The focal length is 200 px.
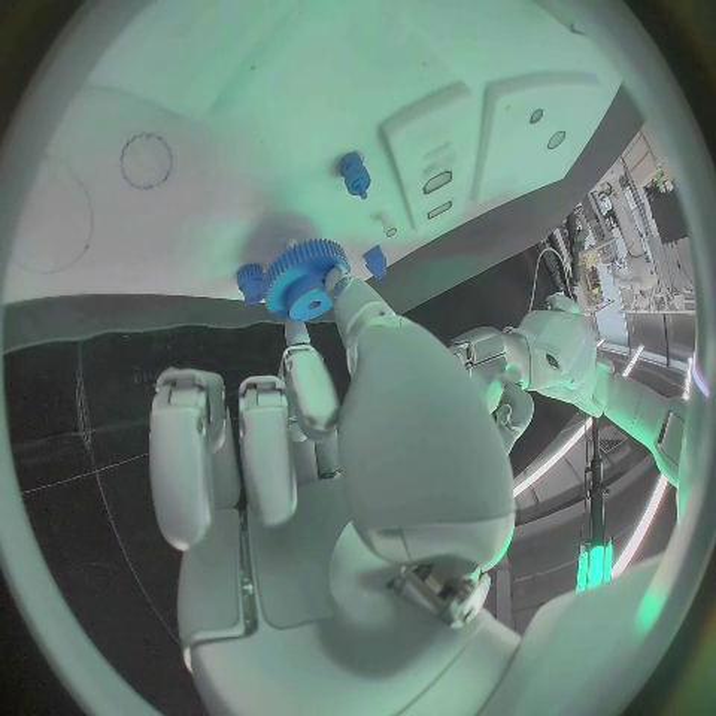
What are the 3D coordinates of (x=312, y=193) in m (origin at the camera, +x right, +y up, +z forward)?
(-0.024, 0.080, 0.106)

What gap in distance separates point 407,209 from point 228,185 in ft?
0.448

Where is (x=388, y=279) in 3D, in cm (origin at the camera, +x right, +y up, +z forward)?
(6.0, 10.0, 30.9)

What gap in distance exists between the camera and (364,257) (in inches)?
7.99

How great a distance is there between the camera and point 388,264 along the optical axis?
253 mm

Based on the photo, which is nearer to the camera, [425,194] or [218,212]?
[218,212]

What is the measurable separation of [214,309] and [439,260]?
328 mm

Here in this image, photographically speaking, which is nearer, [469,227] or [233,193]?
[233,193]

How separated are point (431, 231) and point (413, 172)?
0.109 metres

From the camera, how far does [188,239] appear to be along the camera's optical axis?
0.088m

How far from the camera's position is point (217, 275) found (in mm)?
130

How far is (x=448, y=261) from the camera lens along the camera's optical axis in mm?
330

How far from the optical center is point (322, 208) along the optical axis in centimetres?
12.1

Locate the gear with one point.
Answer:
[306,281]

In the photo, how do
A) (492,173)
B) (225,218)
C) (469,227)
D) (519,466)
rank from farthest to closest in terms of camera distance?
(519,466) > (469,227) > (492,173) > (225,218)

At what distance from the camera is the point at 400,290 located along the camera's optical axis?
1.284 ft

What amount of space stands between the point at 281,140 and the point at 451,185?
0.416ft

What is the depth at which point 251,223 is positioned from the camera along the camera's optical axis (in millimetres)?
105
